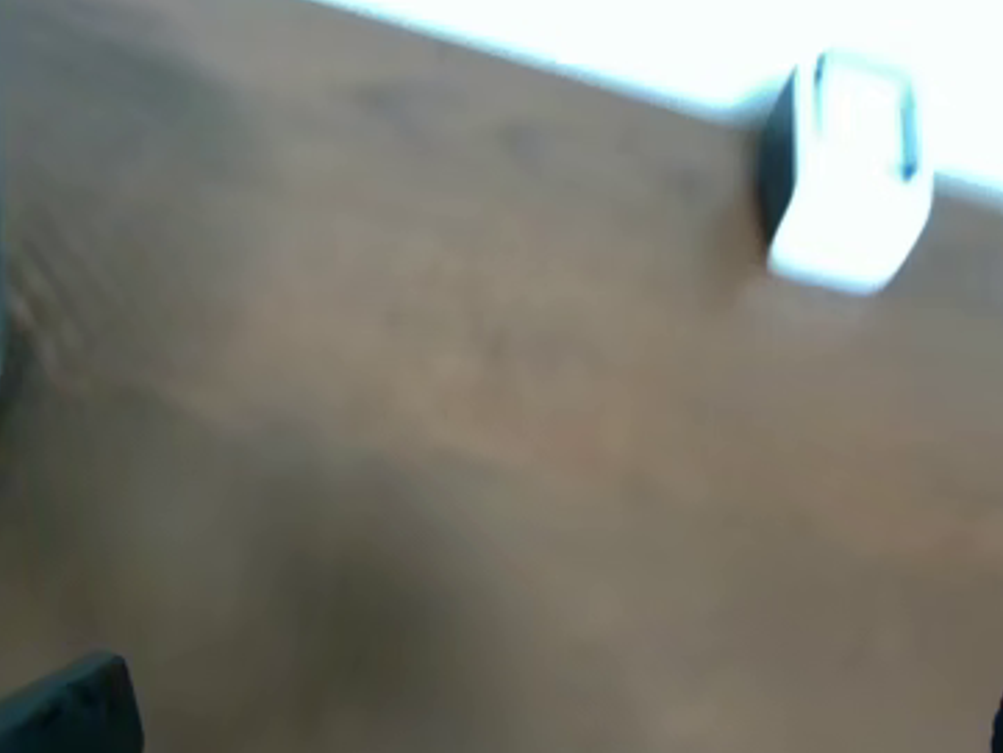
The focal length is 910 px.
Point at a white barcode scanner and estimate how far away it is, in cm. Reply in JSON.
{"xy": [843, 162], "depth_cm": 52.4}
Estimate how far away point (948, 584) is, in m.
0.435
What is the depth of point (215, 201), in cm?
44.8
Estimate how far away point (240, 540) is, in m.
0.343
